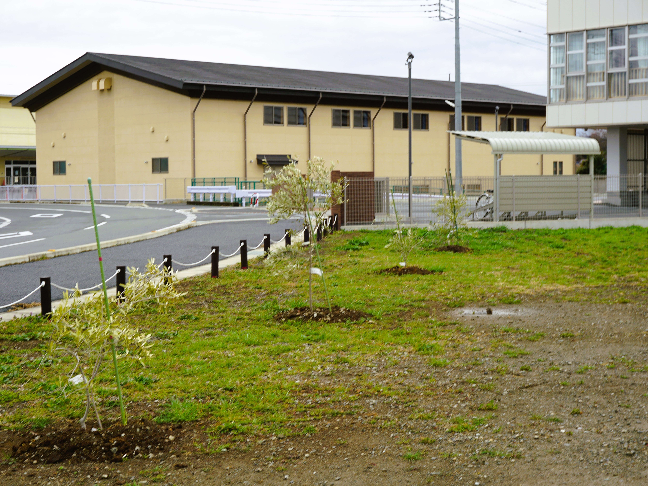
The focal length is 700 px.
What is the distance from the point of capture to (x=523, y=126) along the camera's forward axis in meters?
52.3

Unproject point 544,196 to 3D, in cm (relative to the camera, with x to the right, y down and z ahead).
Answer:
(700, -146, 2244)

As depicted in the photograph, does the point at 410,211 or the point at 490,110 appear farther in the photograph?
the point at 490,110

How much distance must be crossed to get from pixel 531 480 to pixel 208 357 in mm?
3830

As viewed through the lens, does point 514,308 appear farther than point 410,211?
No

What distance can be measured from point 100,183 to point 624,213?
3270cm

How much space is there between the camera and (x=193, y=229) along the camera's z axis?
868 inches

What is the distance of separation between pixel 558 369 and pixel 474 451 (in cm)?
239

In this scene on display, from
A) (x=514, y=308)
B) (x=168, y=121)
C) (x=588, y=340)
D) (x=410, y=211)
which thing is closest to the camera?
(x=588, y=340)

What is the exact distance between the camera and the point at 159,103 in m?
41.2

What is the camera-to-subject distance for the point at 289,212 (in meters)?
9.34

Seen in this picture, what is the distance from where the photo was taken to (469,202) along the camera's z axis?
22.9m

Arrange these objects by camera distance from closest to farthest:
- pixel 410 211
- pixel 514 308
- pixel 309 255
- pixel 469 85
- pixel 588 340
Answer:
1. pixel 588 340
2. pixel 514 308
3. pixel 309 255
4. pixel 410 211
5. pixel 469 85

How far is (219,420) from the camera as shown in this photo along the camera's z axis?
17.8 feet

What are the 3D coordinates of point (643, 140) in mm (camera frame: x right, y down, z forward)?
(13643, -4363, 30254)

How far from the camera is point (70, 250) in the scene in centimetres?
1588

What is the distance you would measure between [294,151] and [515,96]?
21.8 metres

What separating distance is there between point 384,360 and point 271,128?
35830 mm

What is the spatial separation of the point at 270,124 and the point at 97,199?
1160 cm

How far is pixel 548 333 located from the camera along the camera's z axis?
846cm

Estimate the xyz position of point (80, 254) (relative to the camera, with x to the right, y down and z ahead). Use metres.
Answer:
(-5.56, 0.25, 15.92)

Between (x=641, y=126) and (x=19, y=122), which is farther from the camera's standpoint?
(x=19, y=122)

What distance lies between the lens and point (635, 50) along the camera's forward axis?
26987 mm
